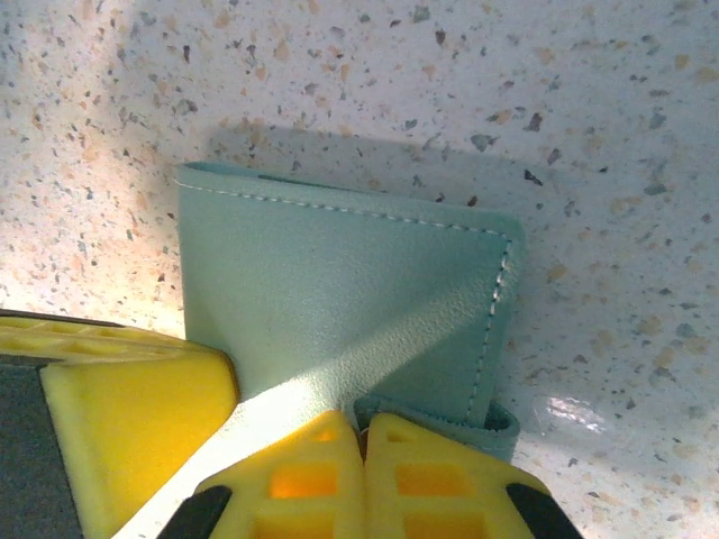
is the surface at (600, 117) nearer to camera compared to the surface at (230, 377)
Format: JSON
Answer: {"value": true}
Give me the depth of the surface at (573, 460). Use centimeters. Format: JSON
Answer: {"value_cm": 9.8}
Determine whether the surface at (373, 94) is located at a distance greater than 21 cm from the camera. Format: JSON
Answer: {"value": false}
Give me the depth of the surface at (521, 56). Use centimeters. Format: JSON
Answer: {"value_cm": 7.9}
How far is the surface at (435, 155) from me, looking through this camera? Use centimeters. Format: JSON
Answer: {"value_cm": 9.0}
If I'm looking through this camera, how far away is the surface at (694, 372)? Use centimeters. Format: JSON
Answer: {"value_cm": 8.4}
